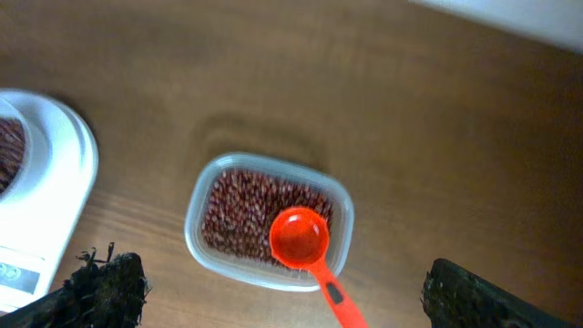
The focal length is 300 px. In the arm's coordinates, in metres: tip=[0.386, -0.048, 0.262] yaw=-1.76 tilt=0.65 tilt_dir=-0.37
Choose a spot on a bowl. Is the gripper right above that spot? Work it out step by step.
Bowl: at (260, 273)
Where the gripper would land: (261, 239)
Offset right in the picture ~ -0.002 m
Offset up in the picture ~ -0.031 m
Picture right, in the arm's axes = (cos(yaw), sin(yaw)) = (cos(-1.76), sin(-1.76)) = (-0.188, -0.982)
Picture up, in the arm's axes = (-sin(yaw), cos(yaw)) = (0.982, -0.188)
Move = offset right * picture right + offset up * picture up = -0.002 * (-0.188, -0.982) + (-0.031) * (0.982, -0.188) = (-0.030, 0.008) m
New position = tip + move = (0.386, -0.048) + (-0.030, 0.008) = (0.356, -0.040) m
Length of the move = sqrt((-0.030)**2 + 0.008**2) = 0.031 m
Lined up (within 0.02 m)? 0.031 >= 0.02, so no
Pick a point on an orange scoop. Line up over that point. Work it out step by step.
Orange scoop: at (298, 233)
Where the gripper would land: (261, 239)
Offset right in the picture ~ 0.037 m
Offset up in the picture ~ 0.007 m
Picture right, in the arm's axes = (cos(yaw), sin(yaw)) = (cos(-1.76), sin(-1.76)) = (-0.188, -0.982)
Picture up, in the arm's axes = (-sin(yaw), cos(yaw)) = (0.982, -0.188)
Move = offset right * picture right + offset up * picture up = 0.037 * (-0.188, -0.982) + 0.007 * (0.982, -0.188) = (0.000, -0.038) m
New position = tip + move = (0.386, -0.048) + (0.000, -0.038) = (0.386, -0.086) m
Length of the move = sqrt(0.000**2 + (-0.038)**2) = 0.038 m
Lined up to begin with (within 0.02 m)? 0.038 >= 0.02, so no
